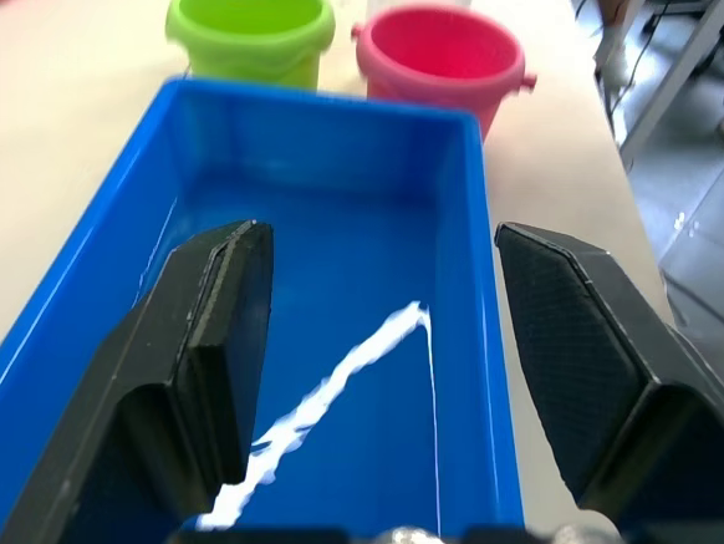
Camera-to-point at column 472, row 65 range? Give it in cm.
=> approx. 37.3 cm
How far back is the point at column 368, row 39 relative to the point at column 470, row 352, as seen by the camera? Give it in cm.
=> approx. 12.1 cm
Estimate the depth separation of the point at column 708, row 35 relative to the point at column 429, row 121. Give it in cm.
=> approx. 64.5 cm
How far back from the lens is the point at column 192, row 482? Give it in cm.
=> approx. 6.3 cm
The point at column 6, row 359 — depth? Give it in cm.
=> approx. 17.3 cm
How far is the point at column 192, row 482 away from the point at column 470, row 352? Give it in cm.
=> approx. 15.1 cm
